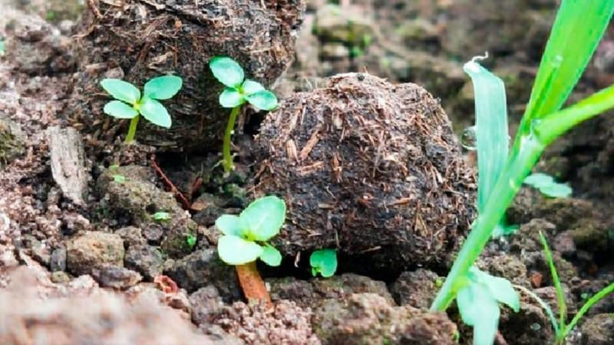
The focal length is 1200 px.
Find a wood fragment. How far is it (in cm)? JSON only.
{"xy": [68, 162], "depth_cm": 27.3}
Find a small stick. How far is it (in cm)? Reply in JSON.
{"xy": [170, 185], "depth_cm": 28.0}
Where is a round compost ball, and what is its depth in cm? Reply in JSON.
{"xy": [368, 173], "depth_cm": 25.4}
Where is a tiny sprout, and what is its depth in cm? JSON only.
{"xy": [238, 97], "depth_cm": 26.7}
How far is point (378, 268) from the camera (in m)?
0.265
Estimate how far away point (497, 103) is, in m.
0.243
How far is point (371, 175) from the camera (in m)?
0.254
